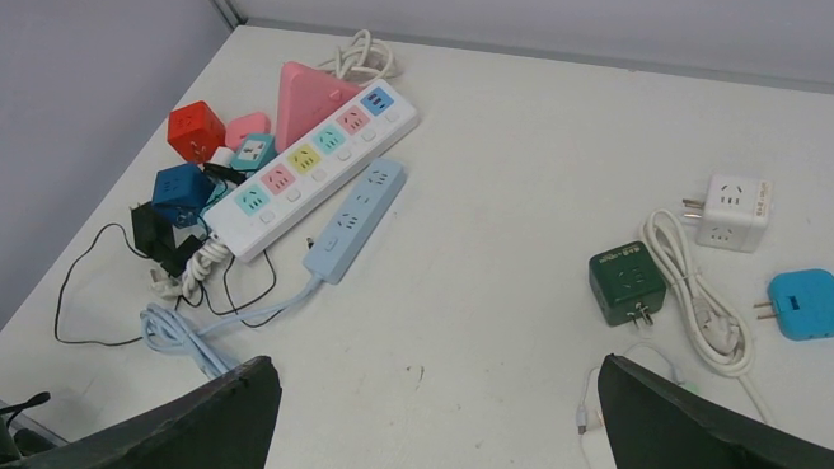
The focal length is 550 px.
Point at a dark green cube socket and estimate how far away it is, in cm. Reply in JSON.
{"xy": [624, 285], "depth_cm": 50.9}
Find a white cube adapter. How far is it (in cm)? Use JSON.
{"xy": [732, 211], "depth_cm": 51.5}
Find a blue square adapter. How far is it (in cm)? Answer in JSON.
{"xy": [806, 304], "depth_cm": 50.0}
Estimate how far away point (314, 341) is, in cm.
62.6
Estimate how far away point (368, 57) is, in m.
0.777
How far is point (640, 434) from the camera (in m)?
0.119
